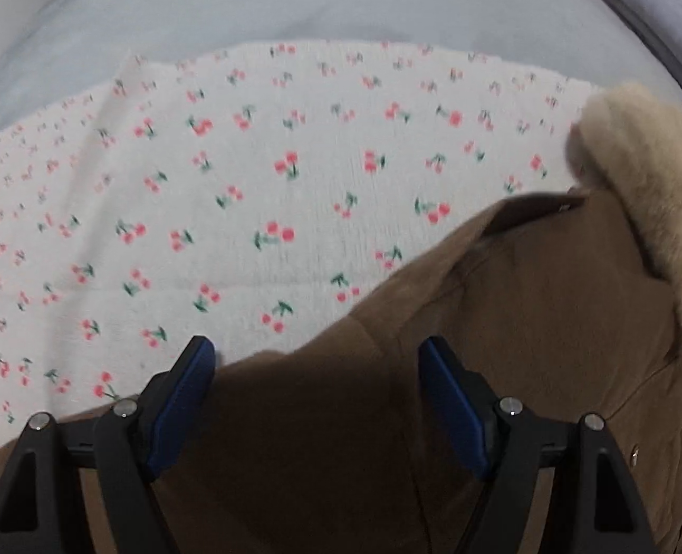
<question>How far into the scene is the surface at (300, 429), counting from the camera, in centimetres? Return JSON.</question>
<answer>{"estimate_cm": 11.2}</answer>
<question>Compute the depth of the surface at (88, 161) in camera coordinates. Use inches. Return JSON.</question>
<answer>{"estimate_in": 6.4}</answer>
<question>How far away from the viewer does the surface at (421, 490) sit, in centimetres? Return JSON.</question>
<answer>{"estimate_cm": 10.5}</answer>
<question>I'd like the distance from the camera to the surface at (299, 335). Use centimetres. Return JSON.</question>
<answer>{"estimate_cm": 14.0}</answer>
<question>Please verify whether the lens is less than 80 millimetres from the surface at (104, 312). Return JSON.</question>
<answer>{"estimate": false}</answer>
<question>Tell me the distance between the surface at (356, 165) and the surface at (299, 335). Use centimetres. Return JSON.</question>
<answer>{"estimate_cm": 9.3}</answer>
